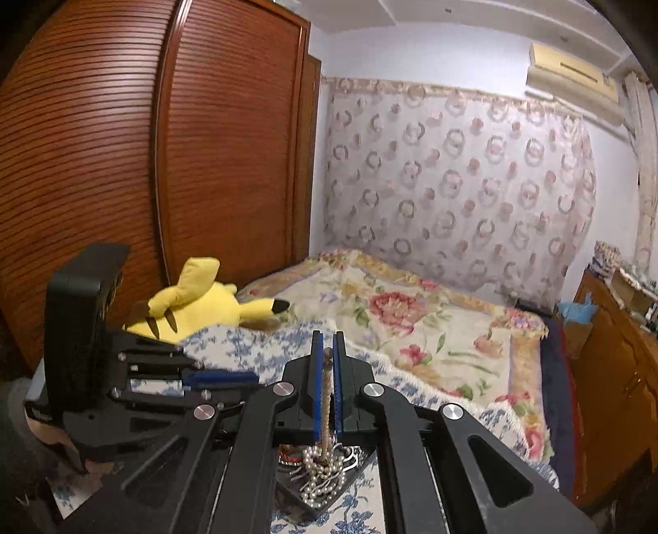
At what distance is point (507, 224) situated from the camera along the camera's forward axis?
1.502 m

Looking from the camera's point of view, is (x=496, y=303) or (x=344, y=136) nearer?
(x=496, y=303)

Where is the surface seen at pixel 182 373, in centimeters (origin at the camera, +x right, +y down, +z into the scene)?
(-10.7, 7.1, 15.6)

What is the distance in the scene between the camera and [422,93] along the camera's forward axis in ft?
4.830

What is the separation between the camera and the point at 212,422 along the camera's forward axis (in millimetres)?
61

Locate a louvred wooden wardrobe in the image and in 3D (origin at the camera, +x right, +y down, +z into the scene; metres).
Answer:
(123, 164), at (-0.655, -0.363, 0.550)

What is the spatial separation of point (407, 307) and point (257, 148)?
0.977 meters

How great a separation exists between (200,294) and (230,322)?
120mm

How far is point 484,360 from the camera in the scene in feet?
2.549

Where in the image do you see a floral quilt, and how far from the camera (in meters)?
(432, 329), 0.961 meters

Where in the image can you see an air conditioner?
(572, 78)

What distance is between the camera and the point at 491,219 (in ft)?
5.129

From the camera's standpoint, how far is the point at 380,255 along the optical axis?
2161 millimetres

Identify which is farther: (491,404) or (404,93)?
(404,93)

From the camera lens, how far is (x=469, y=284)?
181.8cm

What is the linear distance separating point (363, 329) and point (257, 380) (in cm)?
78.6

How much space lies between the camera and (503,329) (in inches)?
36.79

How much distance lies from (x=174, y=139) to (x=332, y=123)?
1.673m

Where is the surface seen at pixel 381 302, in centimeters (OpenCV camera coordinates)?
(23.9, 11.4, 112.8)

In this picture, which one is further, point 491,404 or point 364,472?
point 491,404
